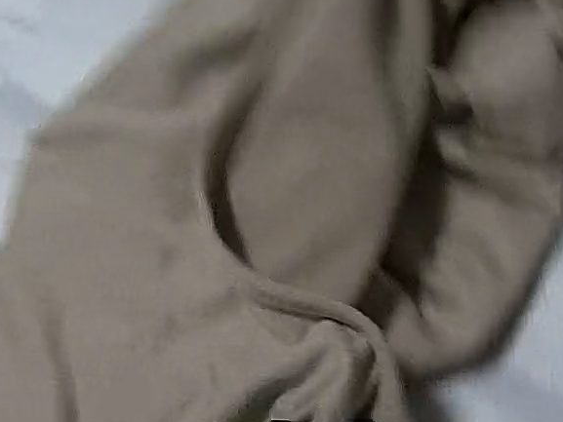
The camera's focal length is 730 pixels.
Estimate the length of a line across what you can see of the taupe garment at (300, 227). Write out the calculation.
Physical span ≈ 15.3 cm
Edges: (82, 92), (494, 347)
Apparent span = √((494 − 82)² + (347 − 92)²) = 485 px
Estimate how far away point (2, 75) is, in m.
0.326
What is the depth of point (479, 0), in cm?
23.8
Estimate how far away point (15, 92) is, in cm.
31.8
